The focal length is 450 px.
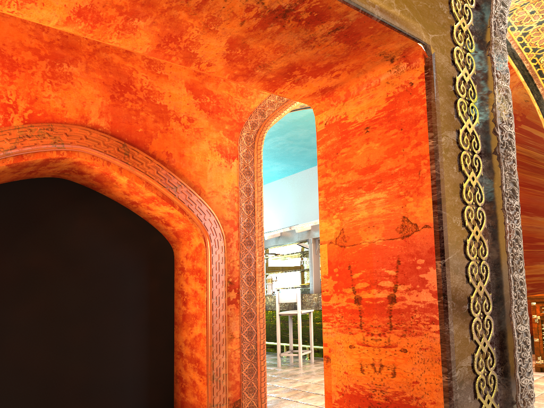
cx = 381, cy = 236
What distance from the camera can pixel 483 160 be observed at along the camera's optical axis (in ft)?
9.83

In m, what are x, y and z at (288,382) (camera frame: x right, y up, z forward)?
(-1.31, -2.12, 6.58)

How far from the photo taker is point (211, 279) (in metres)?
4.84

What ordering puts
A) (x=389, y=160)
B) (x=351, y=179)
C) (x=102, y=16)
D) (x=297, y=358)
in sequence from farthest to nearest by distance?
1. (x=297, y=358)
2. (x=351, y=179)
3. (x=389, y=160)
4. (x=102, y=16)

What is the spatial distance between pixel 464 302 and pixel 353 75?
1649 millimetres

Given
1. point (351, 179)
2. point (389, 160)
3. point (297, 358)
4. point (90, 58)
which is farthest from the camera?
point (297, 358)

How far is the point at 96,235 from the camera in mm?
4857

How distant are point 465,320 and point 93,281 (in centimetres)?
414

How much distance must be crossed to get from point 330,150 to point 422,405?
187 cm

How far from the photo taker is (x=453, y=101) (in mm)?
2809

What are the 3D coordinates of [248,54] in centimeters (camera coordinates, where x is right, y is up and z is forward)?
(-80, 107, 266)

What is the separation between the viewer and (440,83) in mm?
2728

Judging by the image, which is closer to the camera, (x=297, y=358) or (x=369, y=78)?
(x=369, y=78)

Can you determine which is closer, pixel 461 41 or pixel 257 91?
pixel 461 41

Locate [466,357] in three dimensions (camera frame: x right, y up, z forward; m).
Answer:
(0.50, -0.70, 2.62)

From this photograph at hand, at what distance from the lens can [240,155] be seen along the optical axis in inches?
208

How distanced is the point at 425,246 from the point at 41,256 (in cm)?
407

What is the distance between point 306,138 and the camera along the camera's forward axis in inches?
370

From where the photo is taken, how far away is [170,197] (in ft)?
15.3

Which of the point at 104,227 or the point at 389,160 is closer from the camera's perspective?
the point at 389,160

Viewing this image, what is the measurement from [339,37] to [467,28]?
96 centimetres

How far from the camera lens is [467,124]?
9.43 feet

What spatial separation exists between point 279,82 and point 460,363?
215 cm
